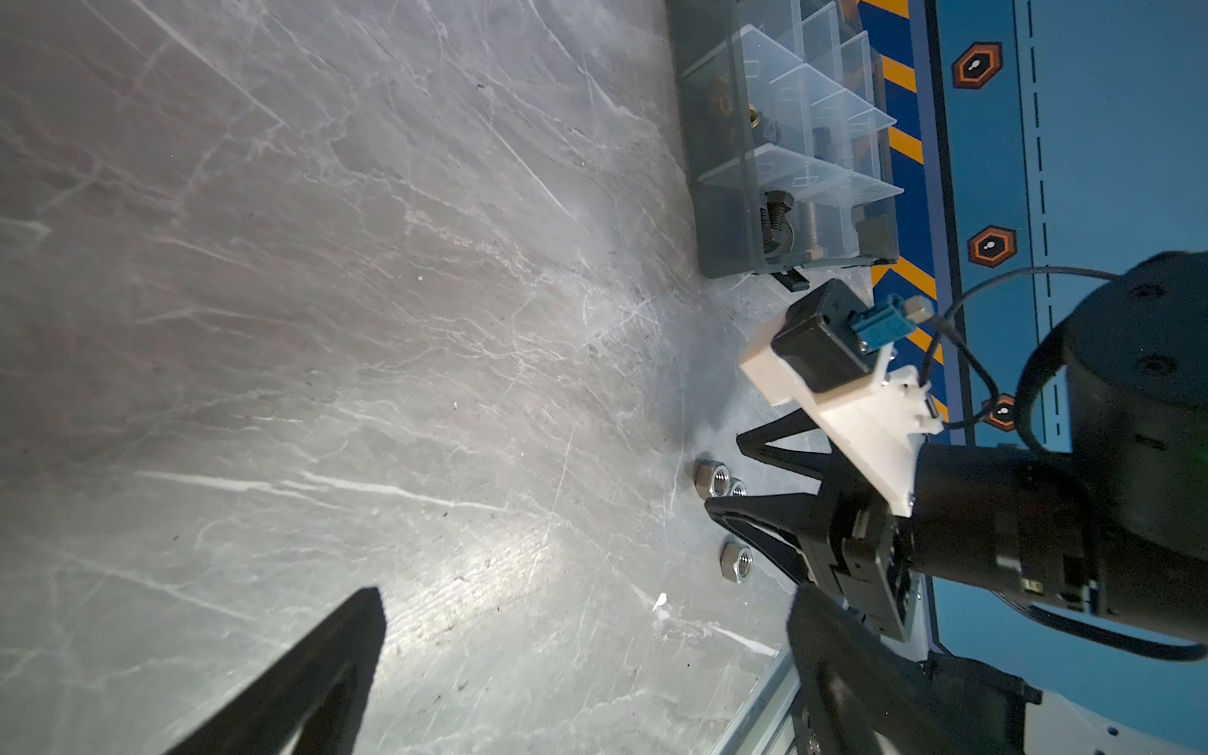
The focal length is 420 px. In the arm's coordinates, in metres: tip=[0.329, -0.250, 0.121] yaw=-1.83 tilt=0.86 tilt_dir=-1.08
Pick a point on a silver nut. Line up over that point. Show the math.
Silver nut: at (736, 572)
Spot straight below the gripper: (427, 519)
Gap right in the picture ≈ 0.219 m
Gap up in the picture ≈ -0.070 m
Picture right, in the arm's axes = (cos(yaw), sin(yaw)) = (cos(-1.83), sin(-1.83)) = (-0.256, -0.967)
Picture up, in the arm's axes = (-sin(yaw), cos(yaw)) = (0.967, -0.256)
Move = gap right × picture right + gap up × picture up = 0.219 × (-0.256, -0.967) + (-0.070) × (0.967, -0.256) = (-0.124, -0.194) m
Goal = tip + move = (0.329, -0.250) + (-0.124, -0.194) = (0.205, -0.444) m
Distance to move = √((-0.124)² + (-0.194)²) = 0.230 m
Lined up to begin with (within 0.02 m)? 0.230 ≥ 0.02, so no
